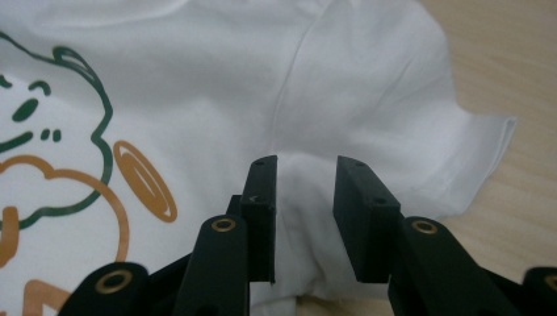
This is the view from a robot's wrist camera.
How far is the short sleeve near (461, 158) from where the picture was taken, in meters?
0.119 m.

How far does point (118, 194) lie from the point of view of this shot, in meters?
0.118 m.

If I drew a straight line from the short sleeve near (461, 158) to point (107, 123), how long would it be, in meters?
0.150 m.

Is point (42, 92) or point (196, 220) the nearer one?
Point (196, 220).

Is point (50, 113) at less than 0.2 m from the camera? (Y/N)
Y.

